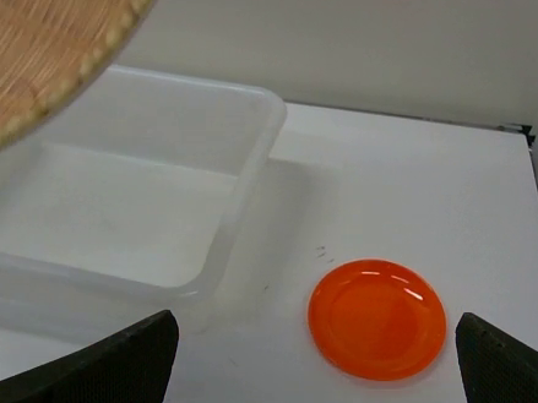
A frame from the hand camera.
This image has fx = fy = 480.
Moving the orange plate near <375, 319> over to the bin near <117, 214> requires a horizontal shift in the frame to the left.
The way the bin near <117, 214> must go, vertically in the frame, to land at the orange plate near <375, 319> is down.
